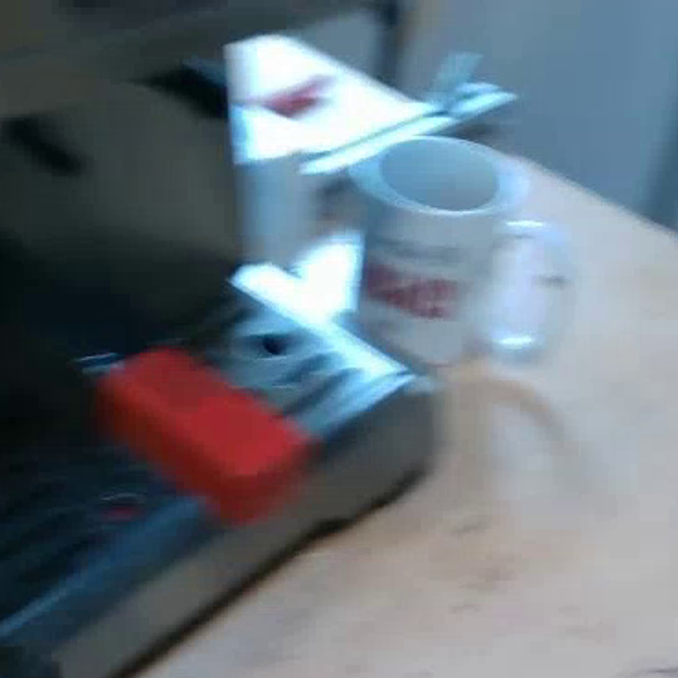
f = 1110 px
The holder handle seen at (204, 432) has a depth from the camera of 0.247 metres.
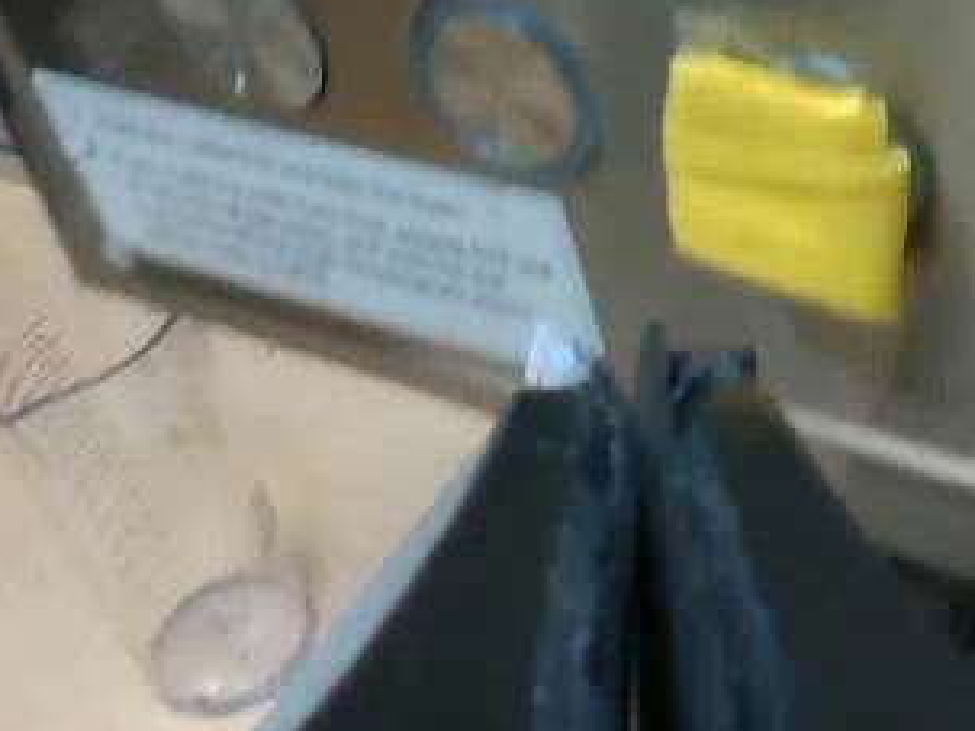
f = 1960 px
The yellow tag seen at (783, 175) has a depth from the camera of 0.159 metres.
